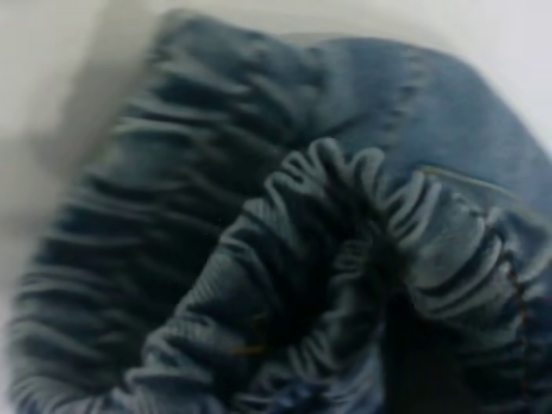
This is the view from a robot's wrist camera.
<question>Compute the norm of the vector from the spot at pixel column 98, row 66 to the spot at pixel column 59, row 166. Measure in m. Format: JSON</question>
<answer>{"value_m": 0.040}</answer>
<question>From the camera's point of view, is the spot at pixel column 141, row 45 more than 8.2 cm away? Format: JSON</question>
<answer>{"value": true}</answer>
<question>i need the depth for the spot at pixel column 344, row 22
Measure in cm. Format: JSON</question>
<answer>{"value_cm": 27.1}</answer>
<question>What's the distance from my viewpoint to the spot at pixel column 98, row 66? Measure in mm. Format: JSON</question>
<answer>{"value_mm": 195}</answer>
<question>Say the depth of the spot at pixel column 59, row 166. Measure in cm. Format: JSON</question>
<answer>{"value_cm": 18.6}</answer>
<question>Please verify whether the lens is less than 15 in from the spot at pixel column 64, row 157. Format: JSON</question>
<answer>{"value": true}</answer>
